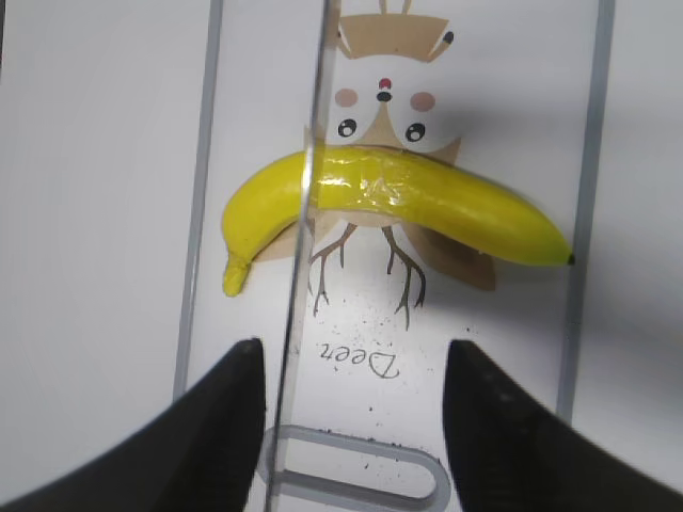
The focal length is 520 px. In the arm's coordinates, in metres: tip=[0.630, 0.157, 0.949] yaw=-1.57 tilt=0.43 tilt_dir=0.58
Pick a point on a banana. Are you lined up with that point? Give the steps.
Banana: at (432, 194)
Where the gripper would land: (424, 299)
Offset right in the image ≈ 0.006 m
Offset up in the image ≈ 0.055 m
Image right, in the arm's axes = (cos(yaw), sin(yaw)) = (cos(-1.57), sin(-1.57)) = (0.001, -1.000)
Image up, in the arm's axes = (-sin(yaw), cos(yaw)) = (1.000, 0.001)
Move = offset right * image right + offset up * image up = 0.006 * (0.001, -1.000) + 0.055 * (1.000, 0.001) = (0.055, -0.006) m
Goal = tip + move = (0.630, 0.157) + (0.055, -0.006) = (0.685, 0.151) m
Length of the move = sqrt(0.055^2 + (-0.006)^2) = 0.055 m
Lined up (within 0.02 m)? 0.055 >= 0.02, so no
